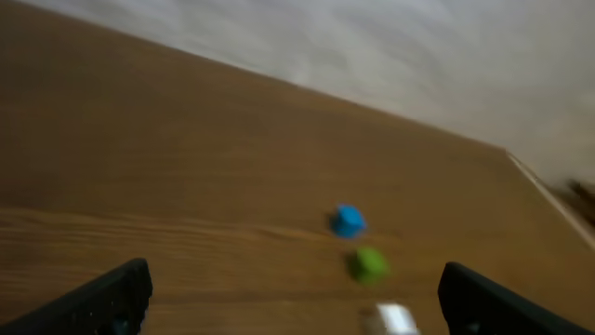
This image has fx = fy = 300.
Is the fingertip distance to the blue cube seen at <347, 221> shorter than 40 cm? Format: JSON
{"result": true}
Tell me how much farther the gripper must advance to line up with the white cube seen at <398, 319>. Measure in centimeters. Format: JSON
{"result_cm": 12.3}
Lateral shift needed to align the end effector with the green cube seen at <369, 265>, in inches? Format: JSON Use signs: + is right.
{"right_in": 2.8}
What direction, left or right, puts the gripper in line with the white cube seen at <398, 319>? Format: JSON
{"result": "right"}
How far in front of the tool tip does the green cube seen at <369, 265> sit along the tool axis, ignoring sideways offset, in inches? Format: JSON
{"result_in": 6.6}
